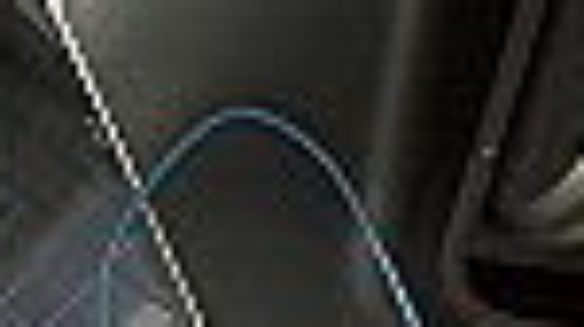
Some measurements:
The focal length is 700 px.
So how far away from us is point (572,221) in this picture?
Approx. 290 mm.
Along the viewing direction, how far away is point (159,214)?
Approx. 314 mm.
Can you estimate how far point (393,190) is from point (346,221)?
Approx. 26 mm.
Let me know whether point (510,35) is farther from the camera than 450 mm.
No.
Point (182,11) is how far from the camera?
Approx. 307 mm.
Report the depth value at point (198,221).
Approx. 321 mm.
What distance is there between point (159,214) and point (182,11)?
Approx. 91 mm.
